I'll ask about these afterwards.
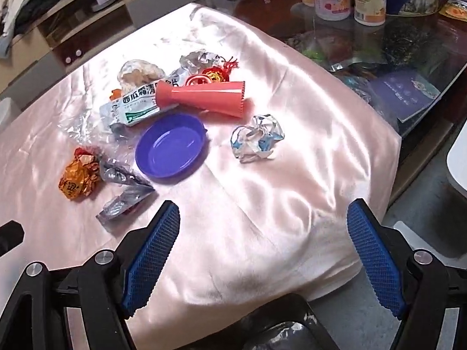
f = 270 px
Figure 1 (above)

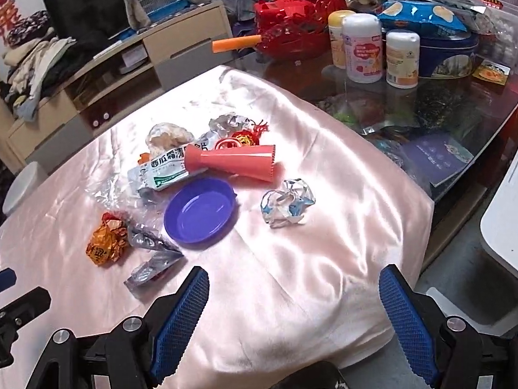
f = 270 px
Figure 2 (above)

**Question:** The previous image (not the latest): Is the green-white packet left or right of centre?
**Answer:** left

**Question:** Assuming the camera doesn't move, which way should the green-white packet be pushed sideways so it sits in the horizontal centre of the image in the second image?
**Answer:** right

